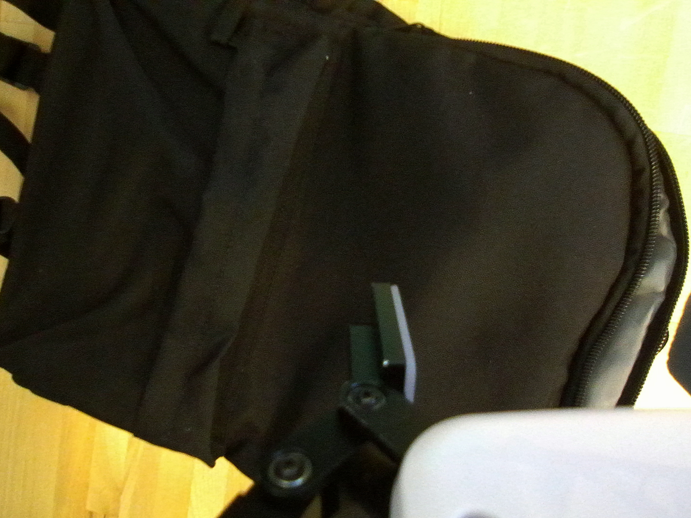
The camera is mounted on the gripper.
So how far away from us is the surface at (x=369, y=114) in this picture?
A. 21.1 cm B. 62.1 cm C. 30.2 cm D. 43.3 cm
C
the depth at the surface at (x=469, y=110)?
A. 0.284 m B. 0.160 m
A
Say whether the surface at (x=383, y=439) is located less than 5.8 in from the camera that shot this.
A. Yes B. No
A
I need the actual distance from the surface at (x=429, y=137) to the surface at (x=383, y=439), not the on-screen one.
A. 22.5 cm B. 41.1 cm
A
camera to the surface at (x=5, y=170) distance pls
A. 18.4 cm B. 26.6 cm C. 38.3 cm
C
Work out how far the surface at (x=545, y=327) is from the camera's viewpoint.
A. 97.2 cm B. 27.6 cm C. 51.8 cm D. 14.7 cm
B
